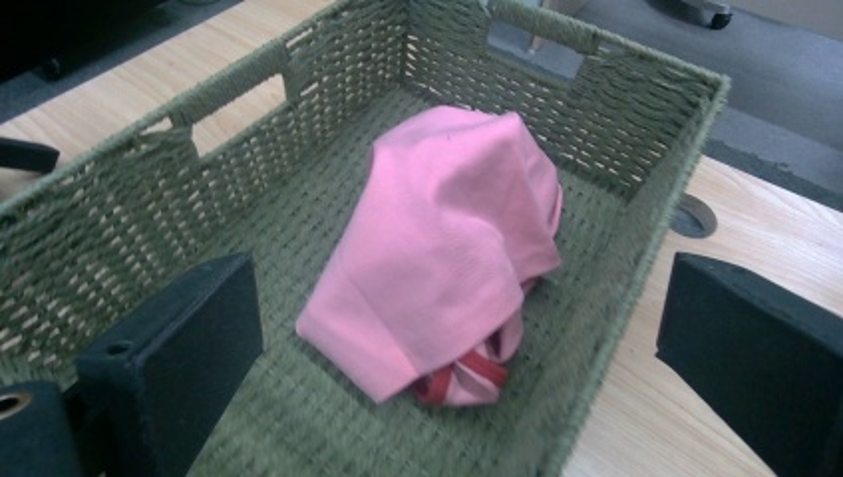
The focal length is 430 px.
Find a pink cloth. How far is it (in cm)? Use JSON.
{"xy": [448, 239], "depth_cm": 23.3}
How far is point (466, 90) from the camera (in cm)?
39.9
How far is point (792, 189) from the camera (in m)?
1.22
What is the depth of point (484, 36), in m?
0.35
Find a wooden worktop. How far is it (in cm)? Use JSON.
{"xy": [649, 412], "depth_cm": 27.1}
